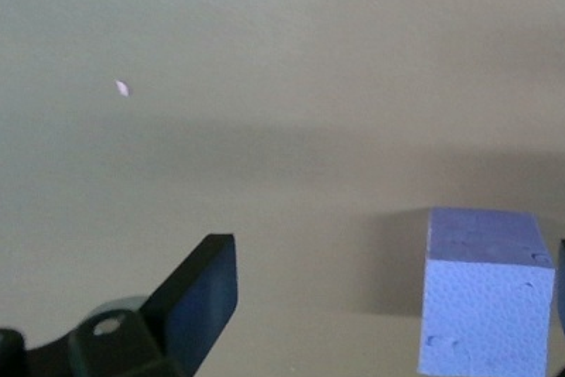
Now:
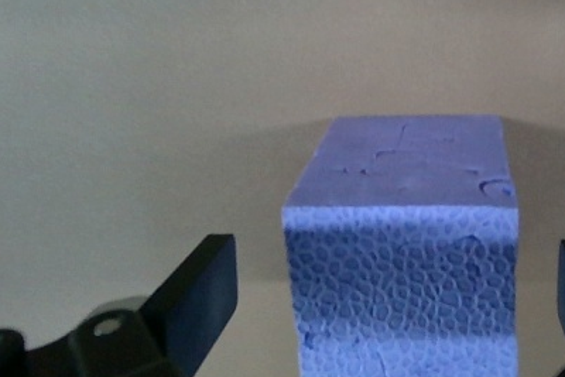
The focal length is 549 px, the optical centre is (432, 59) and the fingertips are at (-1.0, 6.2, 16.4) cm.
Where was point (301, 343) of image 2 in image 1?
[423, 342]
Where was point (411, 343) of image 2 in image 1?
[487, 345]
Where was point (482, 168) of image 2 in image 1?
[531, 246]
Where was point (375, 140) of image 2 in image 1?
[462, 224]
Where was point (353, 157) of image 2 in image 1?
[454, 233]
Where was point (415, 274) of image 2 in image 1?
[495, 303]
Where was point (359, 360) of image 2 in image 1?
[456, 354]
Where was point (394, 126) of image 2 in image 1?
[471, 215]
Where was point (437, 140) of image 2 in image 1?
[499, 226]
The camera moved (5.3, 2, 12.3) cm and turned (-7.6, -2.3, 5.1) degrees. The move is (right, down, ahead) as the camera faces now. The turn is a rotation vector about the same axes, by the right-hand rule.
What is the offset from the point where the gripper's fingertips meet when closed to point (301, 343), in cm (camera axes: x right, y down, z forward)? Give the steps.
In image 1: (423, 342)
Lens distortion: small
With the camera's turn undone = (423, 342) rotated by (7.6, 2.3, -5.1) degrees = (466, 254)
Shift in x = 466 − 301 = 165 px
Pixels from centre = 466 − 432 = 34 px
Depth = (focal length × move right − pixels from centre × move ahead) ÷ shift = (549 × 5.3 − 34 × 12.3) ÷ 165 = (2909.7 − 418.2) ÷ 165 = 2491.5 ÷ 165 = 15.1 cm
Right of the camera = (x − centre x) × depth ÷ focal length = (301 − 432) × 15.1 ÷ 549 = -3.6 cm
Down from the camera = (y − centre y) × depth ÷ focal length = (343 − 59) × 15.1 ÷ 549 = 7.8 cm
Offset = (right, down, depth) − fingertips = (-3.6, 7.8, 15.1) − (-1.0, 6.2, 16.4) = (-2.6, 1.6, -1.3) cm
Would closing now pinch that exact spot? maybe
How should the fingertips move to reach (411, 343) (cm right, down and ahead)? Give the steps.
In image 1: (487, 345)
Lens distortion: small
With the camera's turn undone = (487, 345) rotated by (7.6, 2.3, -5.1) degrees = (526, 253)
Shift in x = 526 − 411 = 115 px
Pixels from centre = 526 − 432 = 94 px
Depth = (focal length × move right − pixels from centre × move ahead) ÷ shift = (549 × 5.3 − 94 × 12.3) ÷ 115 = (2909.7 − 1156.2) ÷ 115 = 1753.5 ÷ 115 = 15.2 cm
Right of the camera = (x − centre x) × depth ÷ focal length = (411 − 432) × 15.2 ÷ 549 = -0.6 cm
Down from the camera = (y − centre y) × depth ÷ focal length = (343 − 59) × 15.2 ÷ 549 = 7.9 cm
Offset = (right, down, depth) − fingertips = (-0.6, 7.9, 15.2) − (-1.0, 6.2, 16.4) = (0.4, 1.7, -1.2) cm
Would closing now pinch that exact spot? maybe
